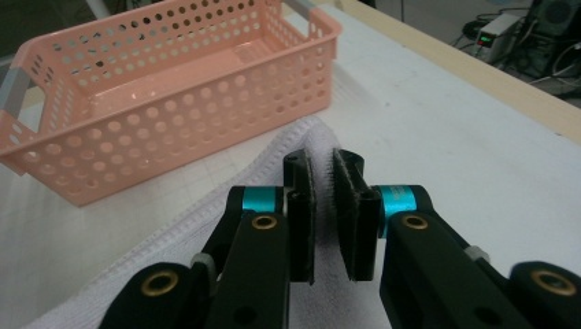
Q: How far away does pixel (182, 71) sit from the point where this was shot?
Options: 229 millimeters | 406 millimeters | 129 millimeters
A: 406 millimeters
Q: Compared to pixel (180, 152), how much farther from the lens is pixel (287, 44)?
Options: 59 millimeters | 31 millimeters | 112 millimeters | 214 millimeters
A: 112 millimeters
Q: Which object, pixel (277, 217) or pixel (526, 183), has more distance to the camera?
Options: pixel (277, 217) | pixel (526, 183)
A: pixel (526, 183)
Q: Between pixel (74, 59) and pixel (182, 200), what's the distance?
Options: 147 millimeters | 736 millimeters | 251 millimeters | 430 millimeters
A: 251 millimeters
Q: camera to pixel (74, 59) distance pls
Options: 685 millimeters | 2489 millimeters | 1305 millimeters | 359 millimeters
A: 359 millimeters
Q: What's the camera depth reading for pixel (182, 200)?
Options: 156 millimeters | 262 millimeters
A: 262 millimeters
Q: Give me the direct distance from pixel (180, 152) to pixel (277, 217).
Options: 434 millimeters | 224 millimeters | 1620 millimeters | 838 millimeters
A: 224 millimeters
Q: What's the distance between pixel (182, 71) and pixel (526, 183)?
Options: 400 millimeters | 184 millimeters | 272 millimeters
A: 400 millimeters
